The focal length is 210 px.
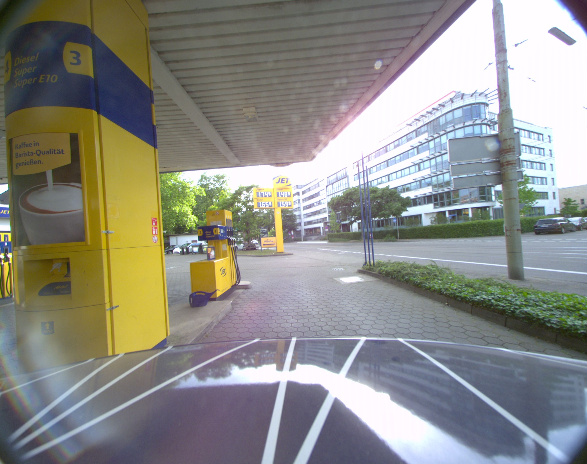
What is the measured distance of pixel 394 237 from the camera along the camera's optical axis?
30.4 m

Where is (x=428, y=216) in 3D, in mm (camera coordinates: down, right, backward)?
(-3194, 24104, -37153)

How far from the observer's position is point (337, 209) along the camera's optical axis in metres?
39.4

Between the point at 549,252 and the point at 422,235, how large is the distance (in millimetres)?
18372

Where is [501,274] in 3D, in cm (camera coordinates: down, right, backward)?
(150, 766, -766)

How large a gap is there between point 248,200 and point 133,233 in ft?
91.4

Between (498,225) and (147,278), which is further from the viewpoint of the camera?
(498,225)

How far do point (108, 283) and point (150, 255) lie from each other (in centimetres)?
62

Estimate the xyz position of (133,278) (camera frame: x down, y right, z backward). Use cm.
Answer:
(49, -181, -232)

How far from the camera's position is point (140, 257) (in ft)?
8.00

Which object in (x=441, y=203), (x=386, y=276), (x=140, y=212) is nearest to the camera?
(x=140, y=212)

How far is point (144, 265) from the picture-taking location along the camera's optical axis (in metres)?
2.48

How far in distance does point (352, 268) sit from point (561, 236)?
22.9 m

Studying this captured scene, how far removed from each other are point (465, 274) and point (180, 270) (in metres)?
15.4

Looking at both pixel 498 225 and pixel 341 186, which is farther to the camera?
pixel 341 186

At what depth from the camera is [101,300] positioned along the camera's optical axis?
1927 mm

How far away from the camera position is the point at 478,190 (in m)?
6.23

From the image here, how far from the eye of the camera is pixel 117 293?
2.09 metres

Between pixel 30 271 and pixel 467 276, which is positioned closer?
pixel 30 271

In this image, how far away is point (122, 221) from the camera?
221 cm

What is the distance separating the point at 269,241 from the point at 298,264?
35.1 feet

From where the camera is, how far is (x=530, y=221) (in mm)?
24714

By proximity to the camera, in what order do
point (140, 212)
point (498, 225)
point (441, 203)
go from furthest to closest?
point (441, 203)
point (498, 225)
point (140, 212)
